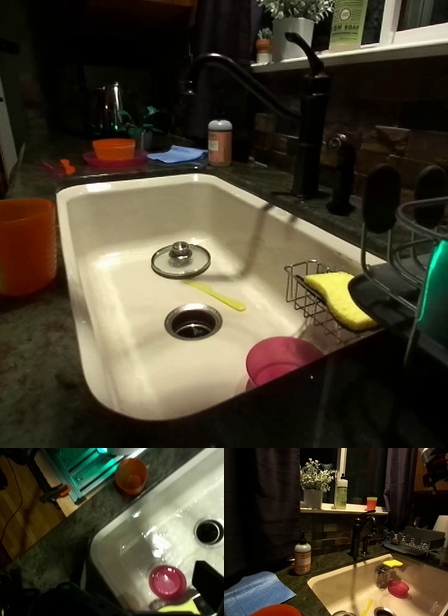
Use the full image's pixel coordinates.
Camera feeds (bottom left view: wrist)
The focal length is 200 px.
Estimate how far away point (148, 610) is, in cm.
70.1
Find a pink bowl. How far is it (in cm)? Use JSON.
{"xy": [168, 582], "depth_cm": 72.7}
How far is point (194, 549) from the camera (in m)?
0.723
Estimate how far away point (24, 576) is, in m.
0.629
